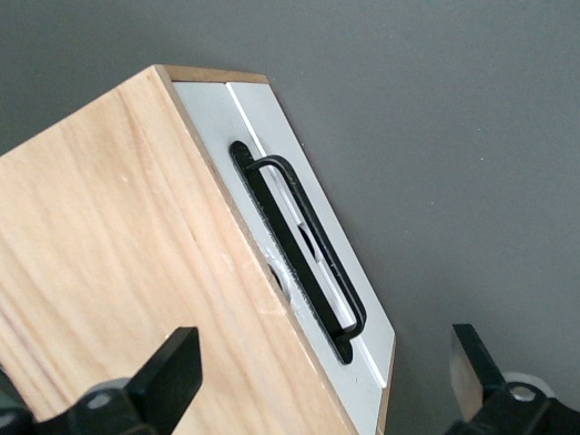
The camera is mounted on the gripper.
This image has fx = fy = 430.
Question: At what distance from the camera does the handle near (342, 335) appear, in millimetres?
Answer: approx. 363 millimetres

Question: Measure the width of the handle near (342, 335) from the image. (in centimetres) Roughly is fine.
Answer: approx. 4 centimetres

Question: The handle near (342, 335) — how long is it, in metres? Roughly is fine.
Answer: approx. 0.17 metres

